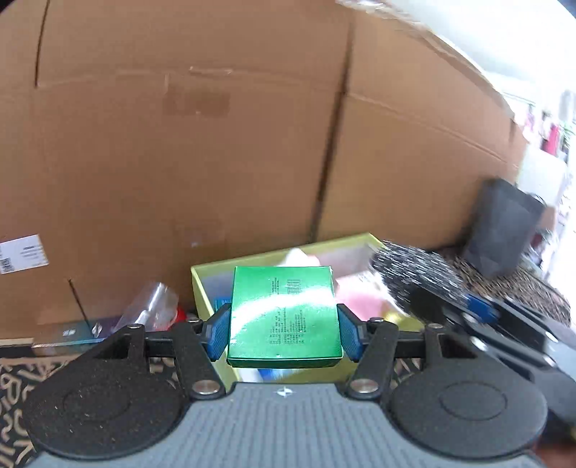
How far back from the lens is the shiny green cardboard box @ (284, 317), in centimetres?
about 12.1 centimetres
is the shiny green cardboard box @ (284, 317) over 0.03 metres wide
yes
